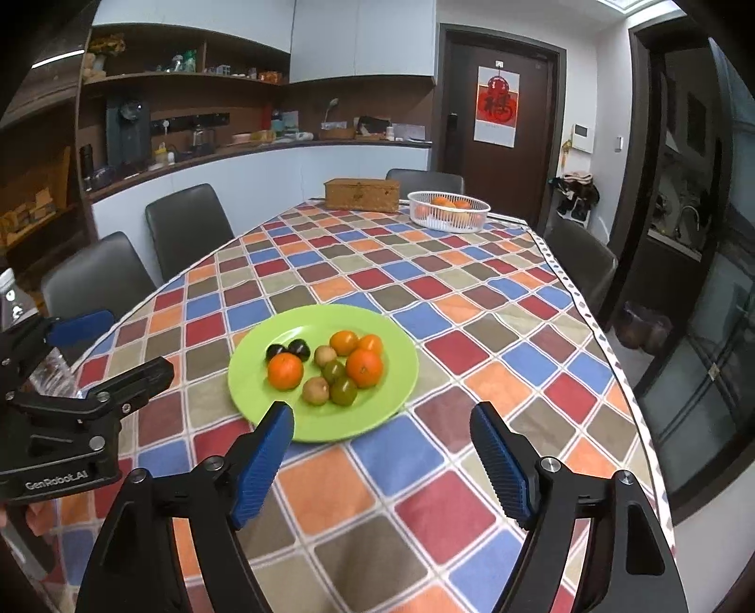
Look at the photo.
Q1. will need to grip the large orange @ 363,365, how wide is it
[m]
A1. ~0.040 m.

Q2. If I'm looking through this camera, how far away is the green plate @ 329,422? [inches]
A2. ~10.2 in.

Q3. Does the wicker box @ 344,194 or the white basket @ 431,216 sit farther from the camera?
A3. The wicker box.

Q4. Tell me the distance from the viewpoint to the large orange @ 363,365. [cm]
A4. ~29.4 cm.

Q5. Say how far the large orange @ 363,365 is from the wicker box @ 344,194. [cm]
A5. ~78.4 cm.

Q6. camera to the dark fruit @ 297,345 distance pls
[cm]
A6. ~33.0 cm.

